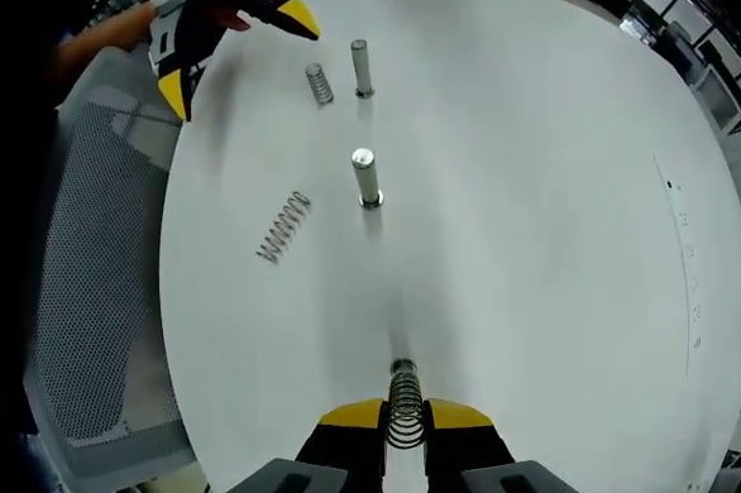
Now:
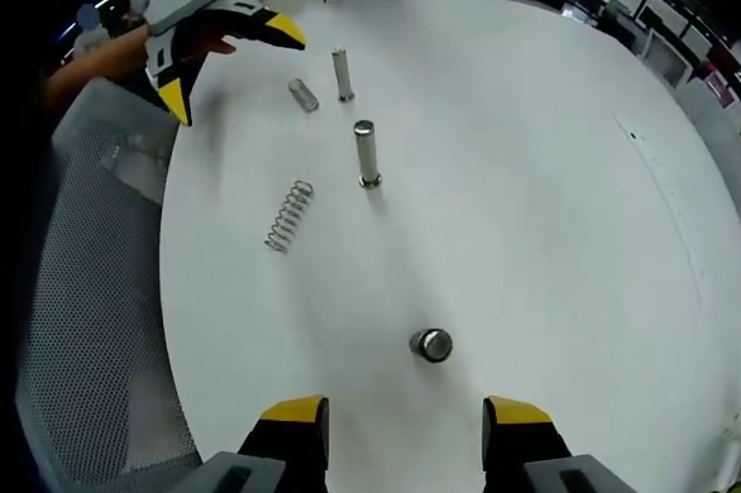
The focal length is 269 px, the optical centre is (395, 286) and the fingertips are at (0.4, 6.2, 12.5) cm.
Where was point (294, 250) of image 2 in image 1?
[285, 261]
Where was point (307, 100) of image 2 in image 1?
[322, 91]
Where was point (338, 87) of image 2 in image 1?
[356, 82]
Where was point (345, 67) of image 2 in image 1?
[365, 62]
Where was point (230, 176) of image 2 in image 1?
[234, 162]
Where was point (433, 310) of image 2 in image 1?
[416, 332]
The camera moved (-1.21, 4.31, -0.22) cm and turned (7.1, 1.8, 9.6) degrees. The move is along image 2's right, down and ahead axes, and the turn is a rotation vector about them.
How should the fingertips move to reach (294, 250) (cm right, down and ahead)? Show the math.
In image 1: (285, 261)
Lens distortion: small
Corrected for the turn = (285, 261) rotated by (-7.1, -1.8, -9.6) degrees = (275, 314)
Parallax in y = 314 - 250 = 64 px
Pixels from centre = 314 - 286 = 28 px
Depth = (focal length * move down - pixels from centre * move ahead) / parallax = (269 * 4.31 - 28 * (-0.22)) / 64 = (1159.39 - (-6.16)) / 64 = 1165.55 / 64 = 18.2 cm
Right of the camera: about -7.3 cm
Down from the camera: about -2.6 cm
From the fingertips = (right, down, depth) - fingertips = (-7.3, -2.6, 18.2) - (0.4, 6.2, 12.5) = (-7.7, -8.8, 5.7) cm
Between the fingers? no
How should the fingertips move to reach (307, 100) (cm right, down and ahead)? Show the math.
In image 1: (322, 91)
Lens distortion: too large to triangulate
Depth: about 19.9 cm
Right of the camera: about -8.3 cm
Down from the camera: about -17.6 cm
From the fingertips = (right, down, depth) - fingertips = (-8.3, -17.6, 19.9) - (0.4, 6.2, 12.5) = (-8.7, -23.8, 7.4) cm
Between the fingers? no
